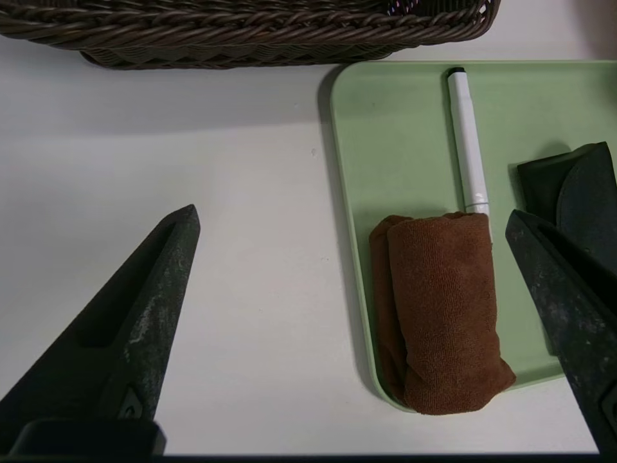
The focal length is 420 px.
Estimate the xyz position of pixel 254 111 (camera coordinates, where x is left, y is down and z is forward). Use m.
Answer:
(0.040, -0.090, 0.314)

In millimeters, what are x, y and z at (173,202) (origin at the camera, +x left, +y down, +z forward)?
(94, -20, 291)

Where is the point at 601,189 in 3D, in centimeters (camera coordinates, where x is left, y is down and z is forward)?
(-23.4, -3.4, 32.2)

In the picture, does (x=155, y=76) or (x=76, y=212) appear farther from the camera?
(x=155, y=76)

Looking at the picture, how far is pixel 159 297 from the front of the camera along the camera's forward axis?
3.60 inches

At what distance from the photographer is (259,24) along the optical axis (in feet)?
0.723

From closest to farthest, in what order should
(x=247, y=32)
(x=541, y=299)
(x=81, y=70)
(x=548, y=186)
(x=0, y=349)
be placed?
(x=541, y=299) → (x=247, y=32) → (x=0, y=349) → (x=81, y=70) → (x=548, y=186)

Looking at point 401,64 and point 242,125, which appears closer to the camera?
point 242,125

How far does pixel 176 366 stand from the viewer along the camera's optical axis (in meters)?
0.275

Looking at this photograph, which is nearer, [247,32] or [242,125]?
[247,32]

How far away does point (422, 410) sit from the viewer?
266 mm

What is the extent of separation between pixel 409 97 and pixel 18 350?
1.088 ft

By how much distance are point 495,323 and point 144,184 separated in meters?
0.257

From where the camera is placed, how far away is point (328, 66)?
33.2 cm

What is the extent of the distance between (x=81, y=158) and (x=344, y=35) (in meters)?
0.191

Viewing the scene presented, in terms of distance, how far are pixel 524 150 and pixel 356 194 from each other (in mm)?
163

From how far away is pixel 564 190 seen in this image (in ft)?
1.055

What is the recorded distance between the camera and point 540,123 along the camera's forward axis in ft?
1.195

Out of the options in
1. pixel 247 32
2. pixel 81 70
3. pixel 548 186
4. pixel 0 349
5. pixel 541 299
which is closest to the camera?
pixel 541 299

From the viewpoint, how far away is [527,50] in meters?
0.377

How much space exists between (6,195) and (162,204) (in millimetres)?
96

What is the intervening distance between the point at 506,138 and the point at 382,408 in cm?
24.7

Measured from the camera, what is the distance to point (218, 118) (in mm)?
307
